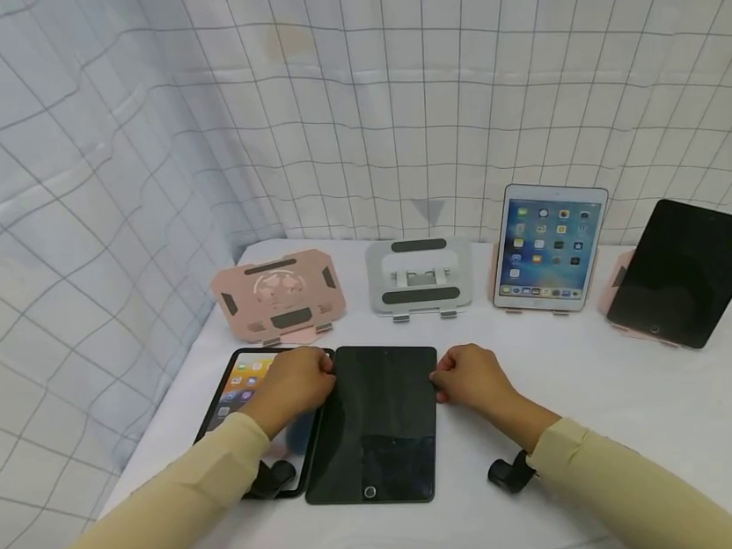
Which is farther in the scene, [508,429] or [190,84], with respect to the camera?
[190,84]

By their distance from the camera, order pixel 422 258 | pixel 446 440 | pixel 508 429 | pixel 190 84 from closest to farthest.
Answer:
pixel 508 429
pixel 446 440
pixel 190 84
pixel 422 258

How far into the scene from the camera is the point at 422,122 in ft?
1.88

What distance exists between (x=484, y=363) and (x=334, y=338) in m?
0.23

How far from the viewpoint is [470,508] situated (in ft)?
1.41

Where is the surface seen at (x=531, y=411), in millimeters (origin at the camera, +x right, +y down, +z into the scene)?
(161, 150, 392)

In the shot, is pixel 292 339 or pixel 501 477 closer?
pixel 501 477

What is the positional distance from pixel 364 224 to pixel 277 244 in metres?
0.15

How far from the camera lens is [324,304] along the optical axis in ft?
2.01

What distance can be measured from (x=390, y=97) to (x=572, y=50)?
0.24m

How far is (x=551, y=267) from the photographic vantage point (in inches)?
21.82

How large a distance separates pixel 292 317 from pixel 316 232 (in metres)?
0.20

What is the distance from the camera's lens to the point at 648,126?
528 mm

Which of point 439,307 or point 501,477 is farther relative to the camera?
point 439,307

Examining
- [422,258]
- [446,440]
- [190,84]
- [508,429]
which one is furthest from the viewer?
[422,258]

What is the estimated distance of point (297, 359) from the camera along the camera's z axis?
483 mm

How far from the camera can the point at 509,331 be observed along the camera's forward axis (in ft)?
1.89

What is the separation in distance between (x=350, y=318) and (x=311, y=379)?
0.17m

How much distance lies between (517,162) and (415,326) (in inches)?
12.17

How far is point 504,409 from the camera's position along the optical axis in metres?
0.40

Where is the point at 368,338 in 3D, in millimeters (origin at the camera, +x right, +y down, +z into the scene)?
(4, 98, 596)

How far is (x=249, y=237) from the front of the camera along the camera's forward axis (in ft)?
2.52

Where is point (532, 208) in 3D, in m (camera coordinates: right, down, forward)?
(0.216, -0.097, 0.522)
